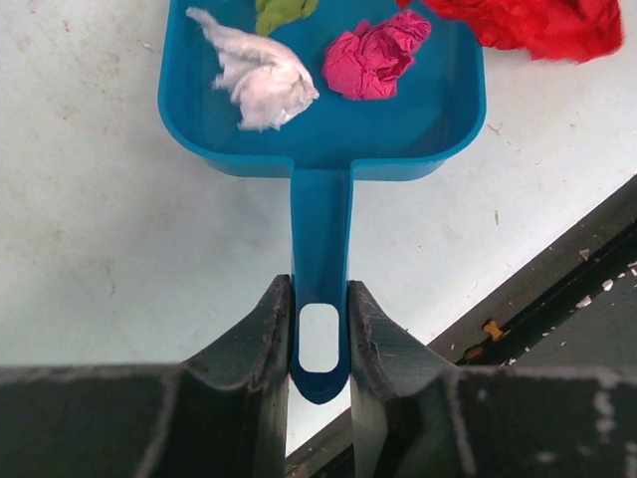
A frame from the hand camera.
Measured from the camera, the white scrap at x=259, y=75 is 15 centimeters away.
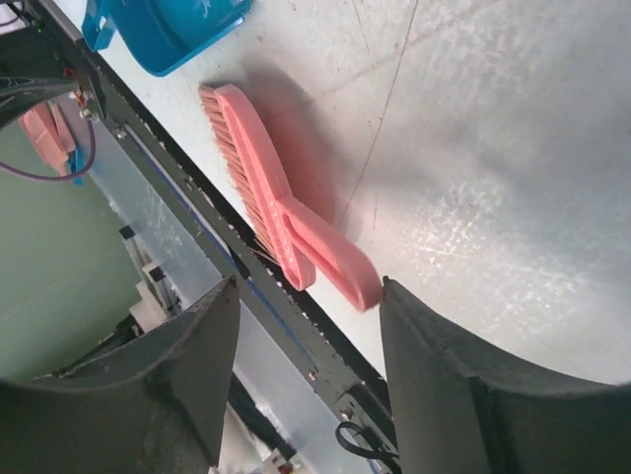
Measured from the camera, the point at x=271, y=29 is 18 centimeters away.
